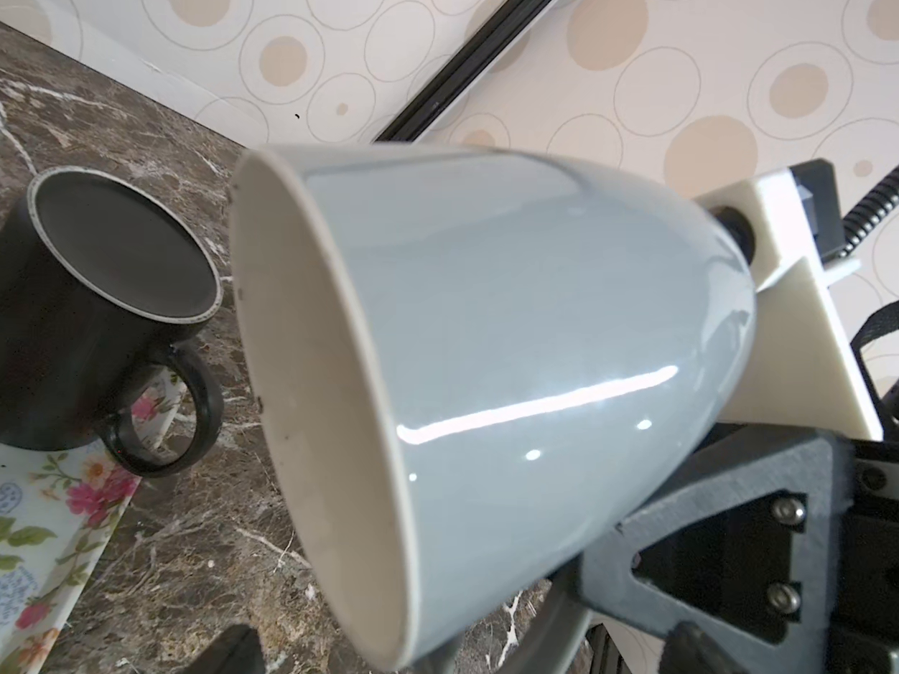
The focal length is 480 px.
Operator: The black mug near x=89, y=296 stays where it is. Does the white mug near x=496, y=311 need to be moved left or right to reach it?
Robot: Left
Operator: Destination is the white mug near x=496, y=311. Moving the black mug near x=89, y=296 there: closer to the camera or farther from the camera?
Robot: Closer
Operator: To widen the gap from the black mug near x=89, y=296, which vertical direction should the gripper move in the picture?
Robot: Down
